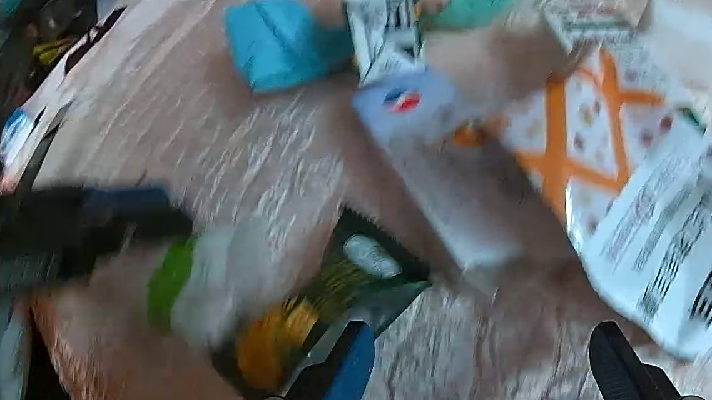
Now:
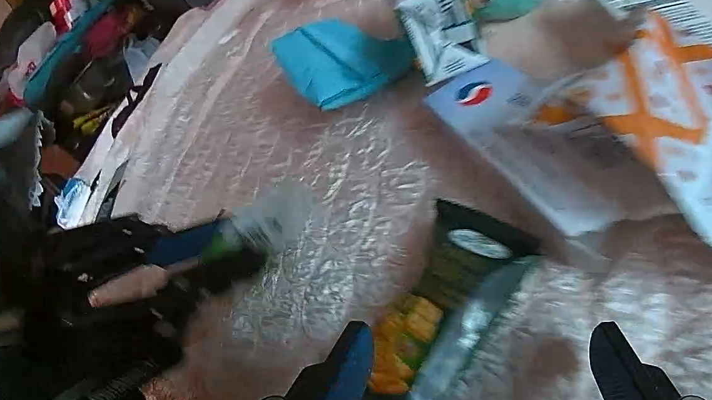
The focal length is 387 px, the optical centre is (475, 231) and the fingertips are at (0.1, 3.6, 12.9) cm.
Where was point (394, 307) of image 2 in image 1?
[279, 310]
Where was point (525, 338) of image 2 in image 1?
[406, 360]
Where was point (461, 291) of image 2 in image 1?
[344, 302]
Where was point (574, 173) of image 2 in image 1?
[481, 202]
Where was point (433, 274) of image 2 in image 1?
[322, 279]
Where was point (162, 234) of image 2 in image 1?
[93, 189]
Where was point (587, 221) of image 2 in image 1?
[483, 255]
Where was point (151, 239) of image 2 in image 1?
[85, 193]
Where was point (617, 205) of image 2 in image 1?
[517, 243]
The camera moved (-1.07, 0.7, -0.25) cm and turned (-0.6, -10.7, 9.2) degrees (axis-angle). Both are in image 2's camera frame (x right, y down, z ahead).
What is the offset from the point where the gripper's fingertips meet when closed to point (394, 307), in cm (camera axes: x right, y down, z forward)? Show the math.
In image 1: (279, 310)
Lens distortion: too large to triangulate
Estimated depth ≈ 13.3 cm
Right of the camera = (x - centre x) × depth / focal length = (394 - 475) × 13.3 / 387 = -2.8 cm
Down from the camera = (y - centre y) × depth / focal length = (307 - 231) × 13.3 / 387 = 2.6 cm
From the fingertips = (right, down, depth) - fingertips = (-2.8, 2.6, 13.3) - (0.1, 3.6, 12.9) = (-2.9, -1.0, 0.4) cm
Would closing now pinch that exact spot? maybe
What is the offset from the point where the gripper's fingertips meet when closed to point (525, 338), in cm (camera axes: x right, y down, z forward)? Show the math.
In image 1: (406, 360)
Lens distortion: too large to triangulate
Estimated depth ≈ 13.6 cm
Right of the camera = (x - centre x) × depth / focal length = (525 - 475) × 13.6 / 387 = 1.8 cm
Down from the camera = (y - centre y) × depth / focal length = (338 - 231) × 13.6 / 387 = 3.8 cm
From the fingertips = (right, down, depth) - fingertips = (1.8, 3.8, 13.6) - (0.1, 3.6, 12.9) = (1.7, 0.2, 0.7) cm
Would closing now pinch that exact spot? maybe
